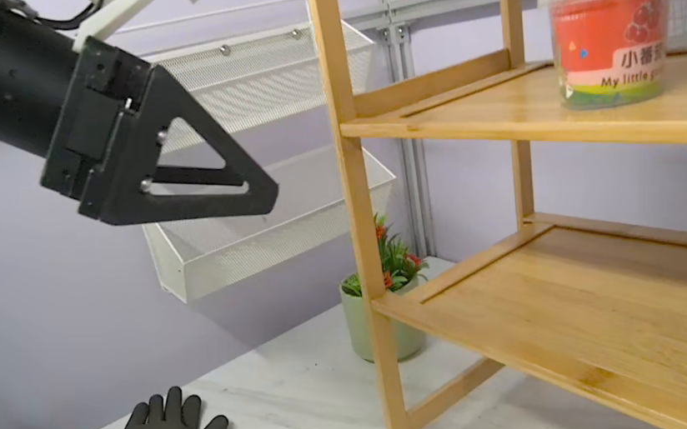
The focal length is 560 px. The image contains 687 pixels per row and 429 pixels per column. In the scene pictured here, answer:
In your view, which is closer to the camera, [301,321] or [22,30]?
[22,30]

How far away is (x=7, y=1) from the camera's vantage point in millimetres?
267

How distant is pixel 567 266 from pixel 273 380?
41.5 centimetres

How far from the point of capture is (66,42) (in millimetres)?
267

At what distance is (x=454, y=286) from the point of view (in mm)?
478

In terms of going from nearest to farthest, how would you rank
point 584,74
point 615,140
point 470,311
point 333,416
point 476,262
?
point 615,140, point 584,74, point 470,311, point 476,262, point 333,416

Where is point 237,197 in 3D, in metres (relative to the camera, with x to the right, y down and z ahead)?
(-0.052, -0.007, 0.273)

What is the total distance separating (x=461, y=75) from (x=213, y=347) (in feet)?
1.78

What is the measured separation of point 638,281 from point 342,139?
247 millimetres

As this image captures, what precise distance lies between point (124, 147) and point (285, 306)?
0.69m

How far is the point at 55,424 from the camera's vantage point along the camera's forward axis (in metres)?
0.72

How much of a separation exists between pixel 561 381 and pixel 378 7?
28.38 inches

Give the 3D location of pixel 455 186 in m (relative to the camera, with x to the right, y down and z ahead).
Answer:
(0.190, -0.041, 0.971)

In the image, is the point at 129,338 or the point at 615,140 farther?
the point at 129,338

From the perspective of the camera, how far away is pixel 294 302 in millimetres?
913

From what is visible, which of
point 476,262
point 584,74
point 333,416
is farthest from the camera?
point 333,416

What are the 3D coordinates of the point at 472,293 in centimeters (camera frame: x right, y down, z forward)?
(10.6, 6.3, 46.3)

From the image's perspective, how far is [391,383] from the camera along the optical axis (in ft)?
1.65

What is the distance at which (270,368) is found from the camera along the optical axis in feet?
2.51

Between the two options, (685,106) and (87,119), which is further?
(685,106)

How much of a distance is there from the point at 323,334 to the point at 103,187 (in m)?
0.62

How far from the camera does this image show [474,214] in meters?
0.95

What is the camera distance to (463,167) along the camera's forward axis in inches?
37.26
